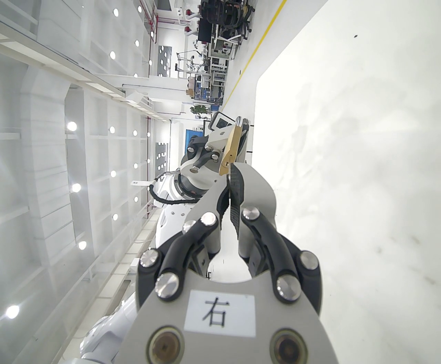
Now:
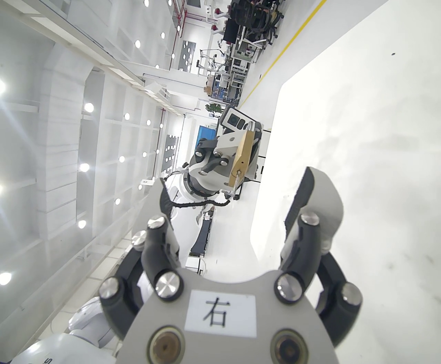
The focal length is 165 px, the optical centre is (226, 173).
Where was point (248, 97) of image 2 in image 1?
[231, 94]
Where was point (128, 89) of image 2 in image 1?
[109, 102]
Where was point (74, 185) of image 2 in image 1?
[69, 207]
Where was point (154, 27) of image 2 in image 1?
[127, 36]
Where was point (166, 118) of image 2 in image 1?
[152, 125]
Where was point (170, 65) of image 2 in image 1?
[149, 72]
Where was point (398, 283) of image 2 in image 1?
[389, 266]
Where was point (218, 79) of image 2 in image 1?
[199, 80]
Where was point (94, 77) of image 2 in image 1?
[72, 94]
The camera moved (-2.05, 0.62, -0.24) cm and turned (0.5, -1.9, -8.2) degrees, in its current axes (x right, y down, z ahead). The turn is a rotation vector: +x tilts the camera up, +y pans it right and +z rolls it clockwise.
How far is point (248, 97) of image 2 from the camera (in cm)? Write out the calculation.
In image 1: (231, 94)
Lens distortion: small
Without the rotation = (231, 94) rotated by (-0.5, 1.9, 8.2) degrees = (248, 97)
Disparity in x = 248 - 248 = 0 px, too small to triangulate
Depth ≈ 506.8 cm
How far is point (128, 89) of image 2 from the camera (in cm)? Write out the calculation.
In image 1: (109, 102)
Lens distortion: too large to triangulate
Depth ≈ 535.7 cm
